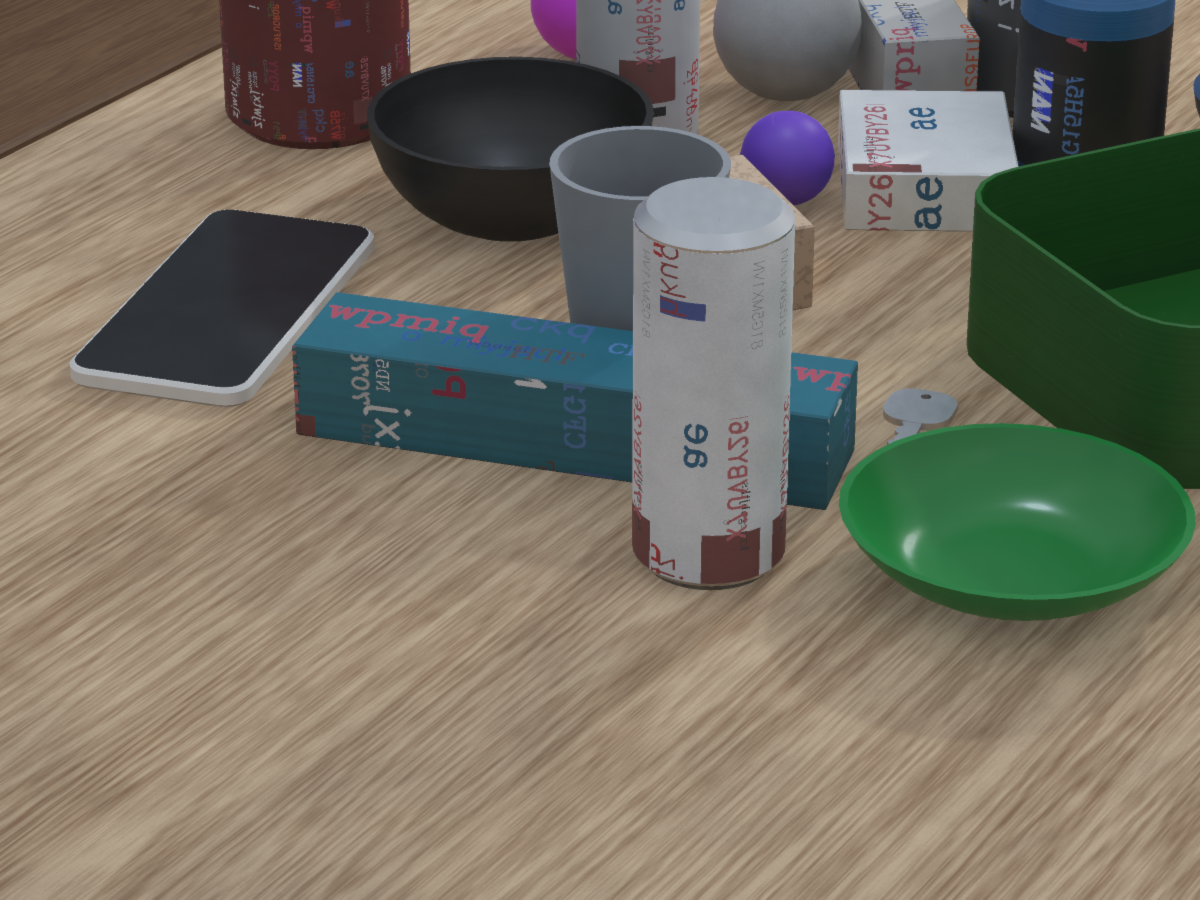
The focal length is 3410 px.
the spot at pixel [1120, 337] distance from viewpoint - 4.0 feet.
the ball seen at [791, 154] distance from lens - 4.6 feet.
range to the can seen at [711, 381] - 3.7 feet.
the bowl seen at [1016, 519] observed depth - 3.9 feet.
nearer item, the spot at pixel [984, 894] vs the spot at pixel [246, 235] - The spot at pixel [984, 894].
